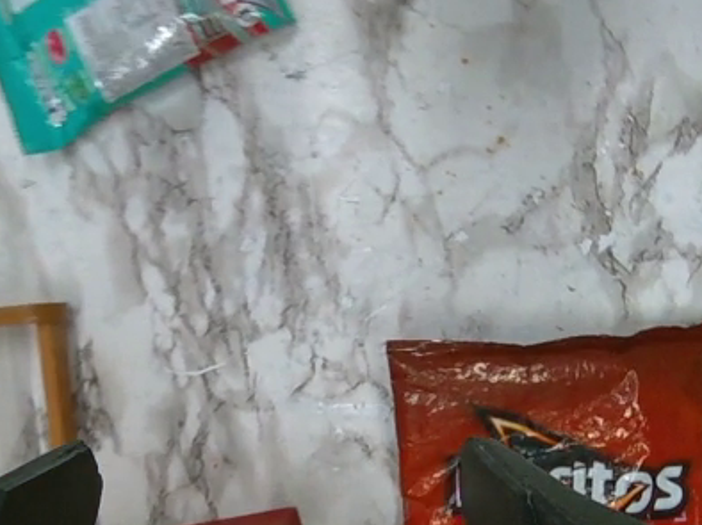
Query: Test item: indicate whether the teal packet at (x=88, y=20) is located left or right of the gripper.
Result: left
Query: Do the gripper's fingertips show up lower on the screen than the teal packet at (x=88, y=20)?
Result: yes
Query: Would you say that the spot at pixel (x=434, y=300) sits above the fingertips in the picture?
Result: yes
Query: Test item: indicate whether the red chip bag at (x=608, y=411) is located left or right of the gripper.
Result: right
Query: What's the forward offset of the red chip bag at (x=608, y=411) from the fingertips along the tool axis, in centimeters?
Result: 13.2
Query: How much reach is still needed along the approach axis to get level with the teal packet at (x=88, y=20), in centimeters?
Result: 31.1
